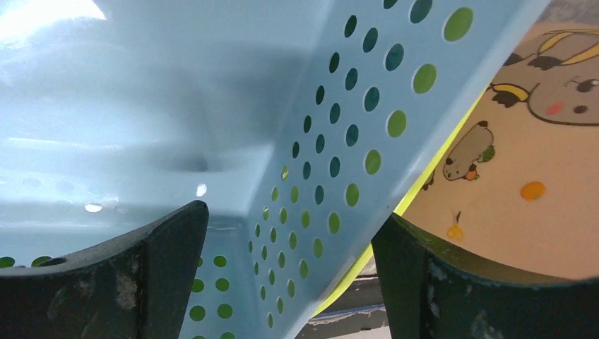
<question>Compute the depth of pixel 97,164 in camera coordinates. A rough figure will do. Write numbers in words.</question>
<answer>Fifteen centimetres.</answer>
<question>Taking depth into account, what's the distance between pixel 30,72 and pixel 430,313? A rough figure will do. Write numbers in words.</question>
<answer>Seventeen centimetres.</answer>
<question>what is distance between pixel 308,311 and pixel 241,173
A rough figure will do. Write numbers in words.</question>
<answer>Nine centimetres.</answer>
<question>Can you tell how far pixel 356,249 is from the camera? A rough figure will do. Write numbers in words.</question>
<answer>Eleven centimetres.</answer>
<question>What is the direct line distance between pixel 97,164 and pixel 231,203? A rough figure will do. Write numbers in words.</question>
<answer>Eight centimetres.</answer>
<question>Now determine: pixel 231,203 or pixel 430,313, which is farther from the camera?</question>
<answer>Pixel 231,203.</answer>
<question>please estimate depth for pixel 30,72
A rough figure will do. Write numbers in words.</question>
<answer>Twelve centimetres.</answer>
<question>Distance of pixel 308,311 from the lens? A rough figure will do. Write numbers in words.</question>
<answer>Thirteen centimetres.</answer>
